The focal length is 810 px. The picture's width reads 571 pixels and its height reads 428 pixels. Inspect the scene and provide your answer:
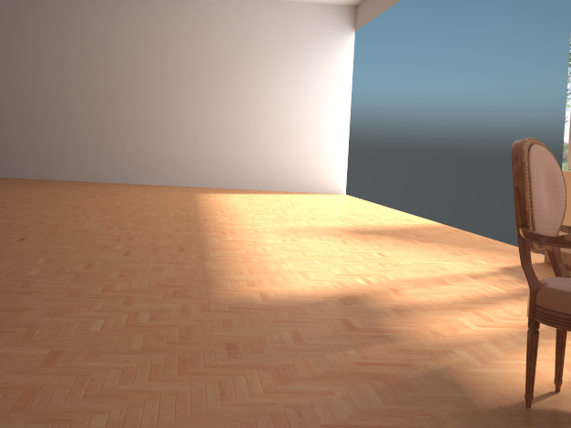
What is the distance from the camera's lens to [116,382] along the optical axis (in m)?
2.83

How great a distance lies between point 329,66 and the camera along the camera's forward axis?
16970mm

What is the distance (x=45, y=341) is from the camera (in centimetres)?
332

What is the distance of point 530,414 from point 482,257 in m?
4.53

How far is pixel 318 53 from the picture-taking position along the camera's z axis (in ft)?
55.5

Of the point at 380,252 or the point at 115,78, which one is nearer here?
the point at 380,252

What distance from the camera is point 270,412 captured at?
102 inches

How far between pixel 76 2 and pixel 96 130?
265 cm

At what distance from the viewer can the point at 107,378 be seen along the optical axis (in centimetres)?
286

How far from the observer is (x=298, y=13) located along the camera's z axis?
16.8 metres

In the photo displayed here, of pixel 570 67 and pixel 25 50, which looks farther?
pixel 25 50

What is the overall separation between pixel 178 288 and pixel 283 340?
131 centimetres

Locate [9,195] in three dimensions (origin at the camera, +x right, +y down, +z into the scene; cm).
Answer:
(-396, -27, 1149)

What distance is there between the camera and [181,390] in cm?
278

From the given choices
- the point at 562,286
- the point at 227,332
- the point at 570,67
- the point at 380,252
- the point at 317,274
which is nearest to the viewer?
the point at 562,286

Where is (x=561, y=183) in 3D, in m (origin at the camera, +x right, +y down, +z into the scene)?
(1.01, -0.11, 2.98)

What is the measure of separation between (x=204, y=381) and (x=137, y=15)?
1456 centimetres

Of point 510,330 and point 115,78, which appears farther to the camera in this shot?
point 115,78

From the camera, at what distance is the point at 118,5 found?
644 inches

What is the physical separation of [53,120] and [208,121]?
3.17 metres

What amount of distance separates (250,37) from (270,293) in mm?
12692

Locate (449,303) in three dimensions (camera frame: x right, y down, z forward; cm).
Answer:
(95, 52, 476)

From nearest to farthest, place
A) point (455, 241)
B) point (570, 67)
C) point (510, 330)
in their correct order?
point (510, 330)
point (455, 241)
point (570, 67)
